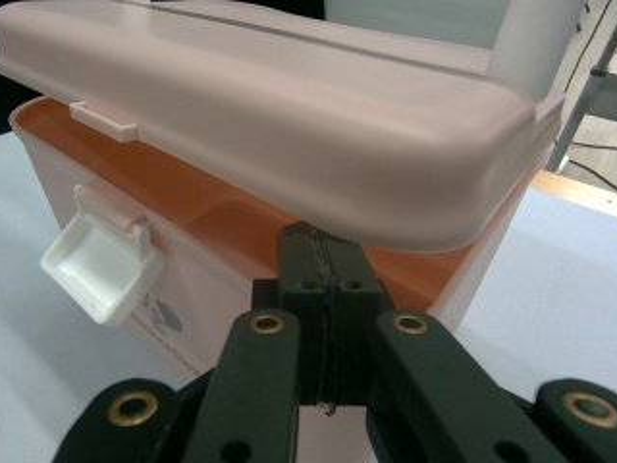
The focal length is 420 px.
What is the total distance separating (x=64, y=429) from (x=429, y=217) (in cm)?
22.0

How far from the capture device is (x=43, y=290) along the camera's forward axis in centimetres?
27.1

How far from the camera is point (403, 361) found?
62 millimetres

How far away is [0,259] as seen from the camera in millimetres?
290

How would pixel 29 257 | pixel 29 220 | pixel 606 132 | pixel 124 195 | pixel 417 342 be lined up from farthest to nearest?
1. pixel 606 132
2. pixel 29 220
3. pixel 29 257
4. pixel 124 195
5. pixel 417 342

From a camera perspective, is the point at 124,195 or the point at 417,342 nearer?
the point at 417,342

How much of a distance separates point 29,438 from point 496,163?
241mm

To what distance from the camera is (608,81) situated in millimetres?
1378

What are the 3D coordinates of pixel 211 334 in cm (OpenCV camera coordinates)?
(-3.8, 4.0, 16.2)

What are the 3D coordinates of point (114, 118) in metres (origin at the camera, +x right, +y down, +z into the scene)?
(-0.053, -0.031, 0.110)

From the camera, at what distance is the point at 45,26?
122 millimetres

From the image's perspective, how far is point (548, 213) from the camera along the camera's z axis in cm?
37.0

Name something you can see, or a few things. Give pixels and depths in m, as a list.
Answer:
- lid (274, 107): 0.078 m

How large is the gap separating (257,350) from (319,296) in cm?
1.8

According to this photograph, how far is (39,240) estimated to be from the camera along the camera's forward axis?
1.009 feet

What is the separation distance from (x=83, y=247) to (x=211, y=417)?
5.09 inches

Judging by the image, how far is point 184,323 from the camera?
172 millimetres

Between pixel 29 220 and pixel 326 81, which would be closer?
pixel 326 81
